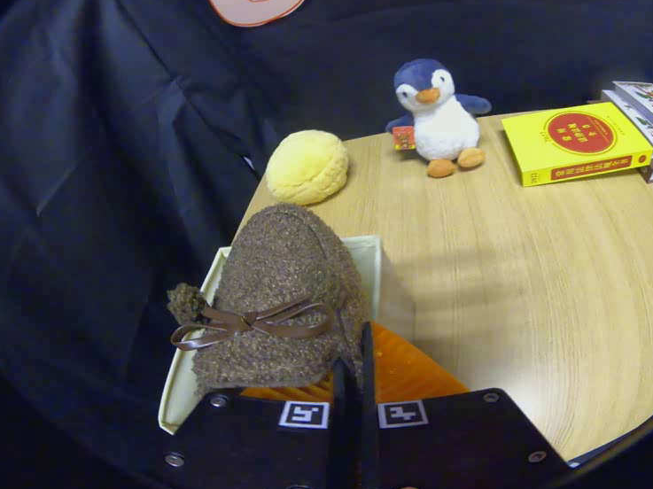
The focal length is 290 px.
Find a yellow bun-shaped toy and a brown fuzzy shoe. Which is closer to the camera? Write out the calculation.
Yellow bun-shaped toy: pixel (307, 166), depth ≈ 49.2 cm
Brown fuzzy shoe: pixel (280, 296), depth ≈ 13.1 cm
Compare the depths: 13.1 < 49.2
Answer: brown fuzzy shoe
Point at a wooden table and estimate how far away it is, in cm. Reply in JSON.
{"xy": [579, 276], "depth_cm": 29.2}
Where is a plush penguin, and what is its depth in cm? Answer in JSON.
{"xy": [437, 117], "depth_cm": 45.2}
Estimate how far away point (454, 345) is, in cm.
29.7
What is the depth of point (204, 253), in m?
0.830
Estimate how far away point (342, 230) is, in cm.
48.3
